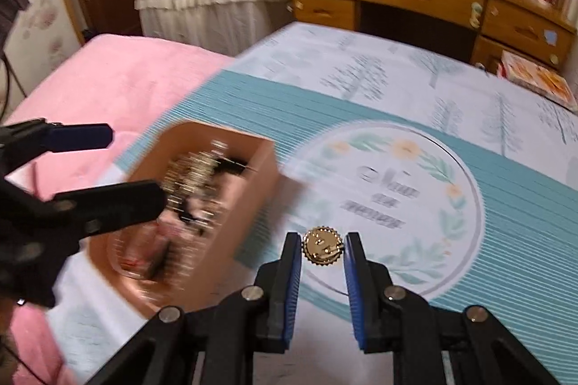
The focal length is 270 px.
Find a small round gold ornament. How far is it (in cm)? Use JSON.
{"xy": [321, 245], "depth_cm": 12.0}
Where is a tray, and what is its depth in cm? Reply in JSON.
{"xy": [249, 200], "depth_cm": 22.0}
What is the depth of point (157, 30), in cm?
165.3
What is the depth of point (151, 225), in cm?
23.0
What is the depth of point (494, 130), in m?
0.30
